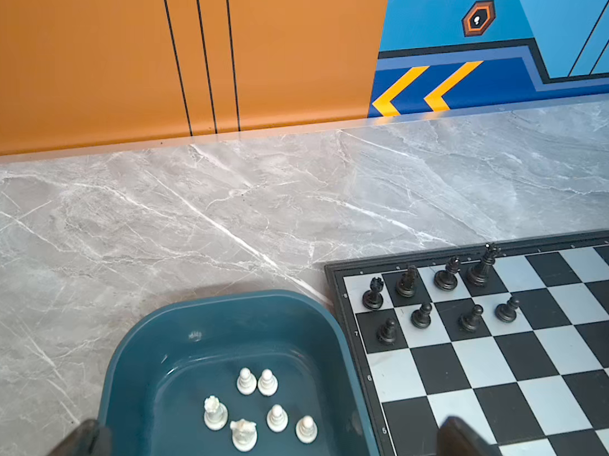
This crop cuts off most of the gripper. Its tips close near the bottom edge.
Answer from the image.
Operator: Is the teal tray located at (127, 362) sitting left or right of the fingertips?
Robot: left
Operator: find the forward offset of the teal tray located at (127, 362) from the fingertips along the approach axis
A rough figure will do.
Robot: 14 centimetres
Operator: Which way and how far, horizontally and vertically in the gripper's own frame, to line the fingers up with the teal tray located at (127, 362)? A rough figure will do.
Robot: left 10 centimetres and down 11 centimetres
